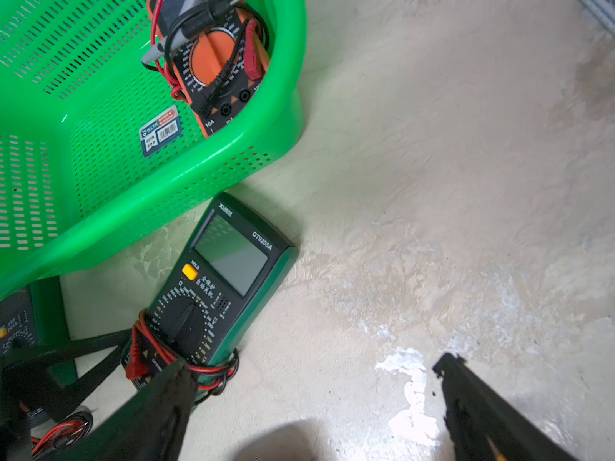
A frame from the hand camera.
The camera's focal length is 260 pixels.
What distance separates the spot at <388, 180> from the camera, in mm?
201

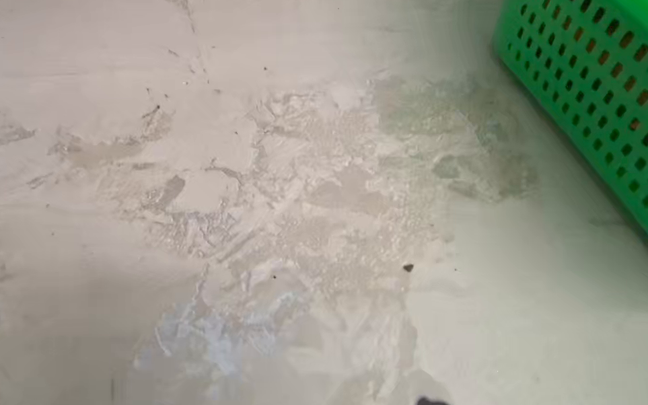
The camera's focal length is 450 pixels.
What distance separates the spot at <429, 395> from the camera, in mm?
198

